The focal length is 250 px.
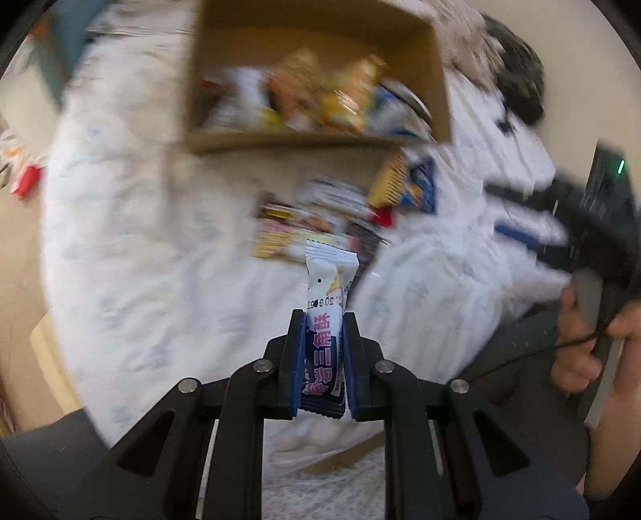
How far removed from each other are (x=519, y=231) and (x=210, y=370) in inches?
12.51

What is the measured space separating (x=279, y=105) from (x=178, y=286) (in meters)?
0.191

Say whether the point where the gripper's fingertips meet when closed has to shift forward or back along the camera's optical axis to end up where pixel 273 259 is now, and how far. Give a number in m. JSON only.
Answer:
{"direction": "forward", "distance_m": 0.089}

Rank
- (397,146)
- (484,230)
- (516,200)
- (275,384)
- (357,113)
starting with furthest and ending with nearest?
(484,230), (397,146), (357,113), (516,200), (275,384)

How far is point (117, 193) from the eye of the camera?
0.179 meters

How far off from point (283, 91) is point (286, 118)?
0.096 ft

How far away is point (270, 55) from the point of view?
0.220 metres

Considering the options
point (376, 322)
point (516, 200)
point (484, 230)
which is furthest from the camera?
point (484, 230)

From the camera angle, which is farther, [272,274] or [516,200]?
[272,274]

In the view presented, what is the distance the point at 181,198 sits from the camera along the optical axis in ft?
0.664

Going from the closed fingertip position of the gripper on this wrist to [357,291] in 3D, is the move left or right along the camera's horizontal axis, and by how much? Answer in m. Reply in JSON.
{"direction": "right", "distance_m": 0.034}

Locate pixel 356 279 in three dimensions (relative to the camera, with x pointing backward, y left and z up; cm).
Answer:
(-23.9, -3.4, -2.3)

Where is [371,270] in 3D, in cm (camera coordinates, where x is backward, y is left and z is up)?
(-24.6, -5.0, -1.4)

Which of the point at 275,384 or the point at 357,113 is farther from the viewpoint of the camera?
the point at 357,113

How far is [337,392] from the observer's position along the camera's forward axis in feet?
0.328

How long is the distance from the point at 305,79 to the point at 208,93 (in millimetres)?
105

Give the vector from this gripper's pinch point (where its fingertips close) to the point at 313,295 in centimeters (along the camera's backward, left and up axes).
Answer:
(0.6, 0.4, 1.5)

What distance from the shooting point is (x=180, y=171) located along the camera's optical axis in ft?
0.677

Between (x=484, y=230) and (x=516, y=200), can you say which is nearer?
(x=516, y=200)

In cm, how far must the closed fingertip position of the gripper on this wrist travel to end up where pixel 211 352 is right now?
11.2

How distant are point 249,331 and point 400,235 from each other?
7.33 inches

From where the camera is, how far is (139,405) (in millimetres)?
141

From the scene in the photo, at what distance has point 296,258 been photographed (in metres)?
0.226

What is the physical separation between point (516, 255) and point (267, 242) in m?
0.399

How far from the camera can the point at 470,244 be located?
0.981 ft

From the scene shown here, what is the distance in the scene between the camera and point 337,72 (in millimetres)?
257

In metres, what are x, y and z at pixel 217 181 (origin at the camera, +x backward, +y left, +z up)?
(-0.219, 0.103, 0.073)
